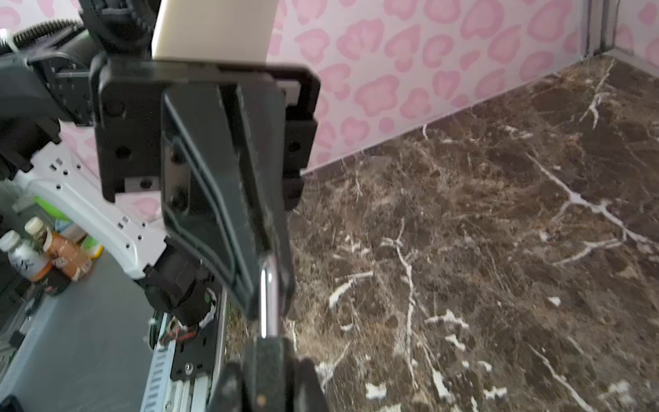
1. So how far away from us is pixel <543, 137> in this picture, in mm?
605 mm
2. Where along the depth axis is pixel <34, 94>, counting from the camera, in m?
0.245 m
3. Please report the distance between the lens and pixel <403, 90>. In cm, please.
74.8 cm
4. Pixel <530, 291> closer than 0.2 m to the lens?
No
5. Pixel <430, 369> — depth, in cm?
43.6 cm
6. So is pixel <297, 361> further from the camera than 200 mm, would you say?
No
